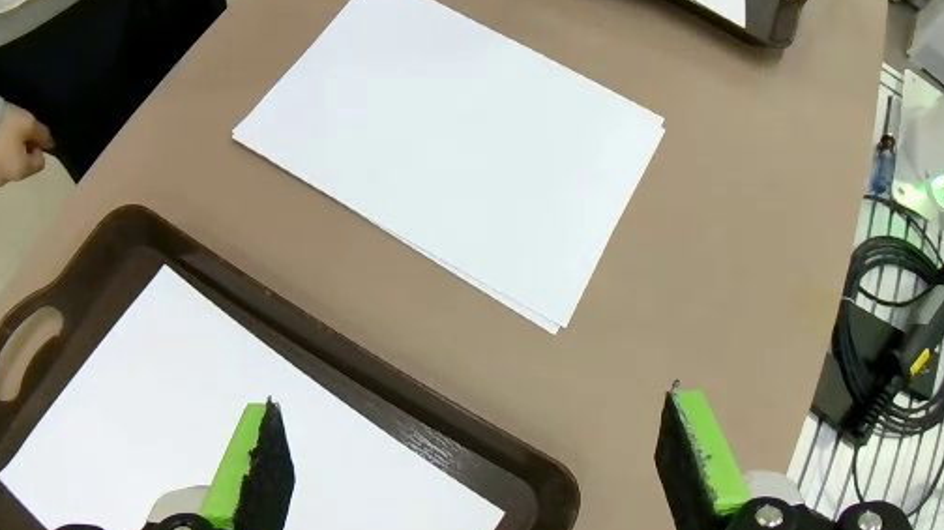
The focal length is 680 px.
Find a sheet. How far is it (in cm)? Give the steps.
Position in the image: (484, 152)
Opposite edges: (312, 48), (612, 228)
Span in the image = √((612 - 312)² + (228 - 48)²) = 350 px
Real span ≈ 29.2 cm
Distance from the camera = focal length × real span / span in the image = 680 × 29.2 / 350 = 56.7 cm
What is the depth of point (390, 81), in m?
0.555
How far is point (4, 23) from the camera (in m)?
0.500
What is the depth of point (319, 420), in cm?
43.2
